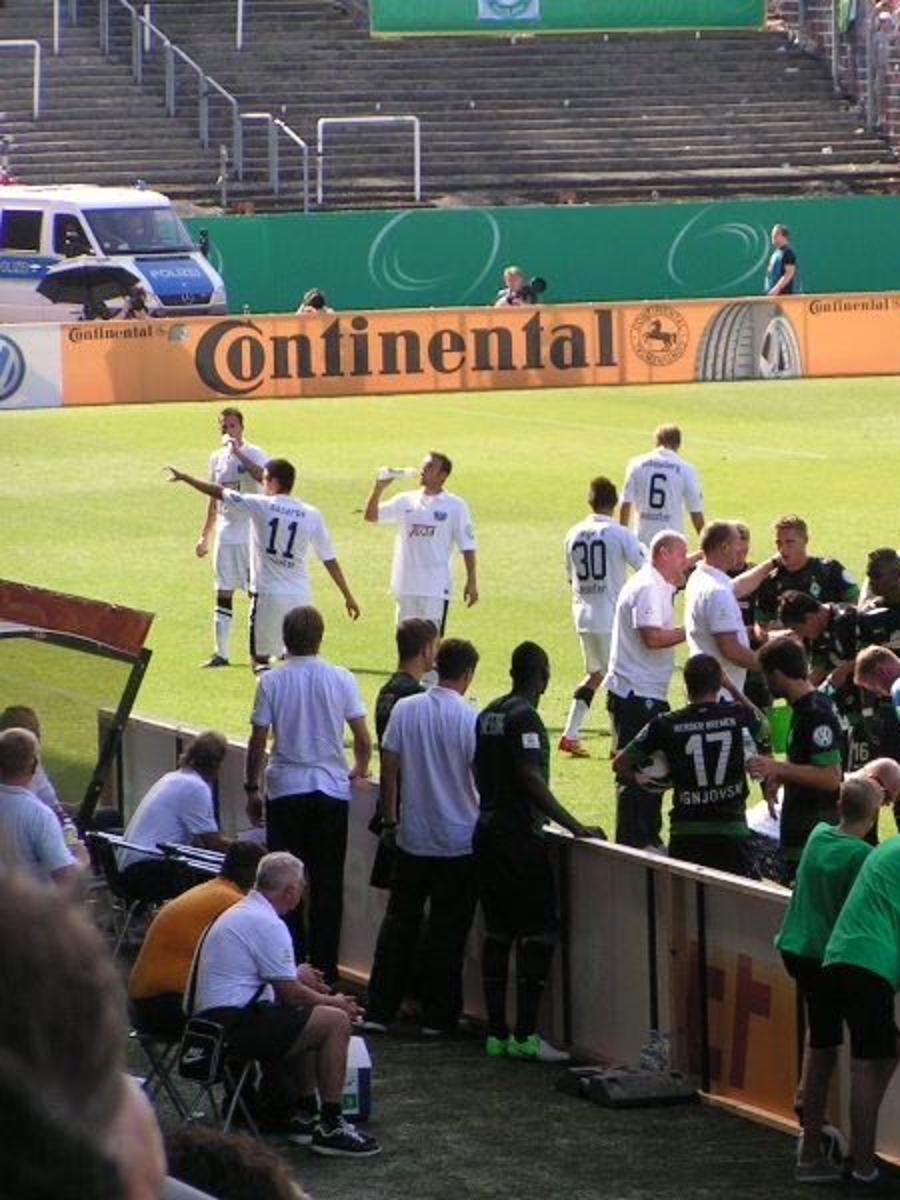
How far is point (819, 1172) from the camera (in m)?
35.093
